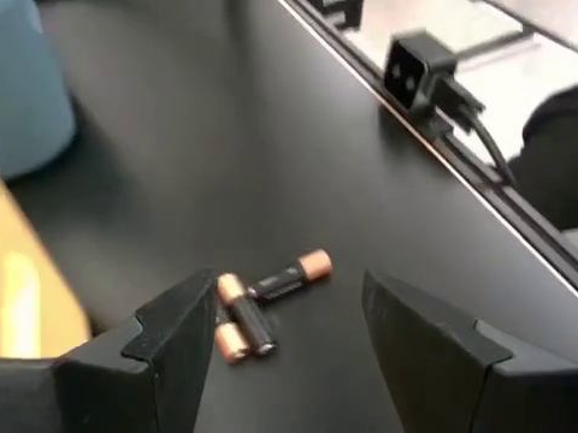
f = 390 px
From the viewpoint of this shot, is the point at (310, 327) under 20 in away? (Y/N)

Y.

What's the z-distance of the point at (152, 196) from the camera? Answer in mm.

302 mm.

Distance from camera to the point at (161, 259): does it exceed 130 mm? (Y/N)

Y.

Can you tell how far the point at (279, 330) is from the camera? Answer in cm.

23.8 cm.

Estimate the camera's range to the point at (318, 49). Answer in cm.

43.4 cm.

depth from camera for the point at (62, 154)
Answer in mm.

333 mm.

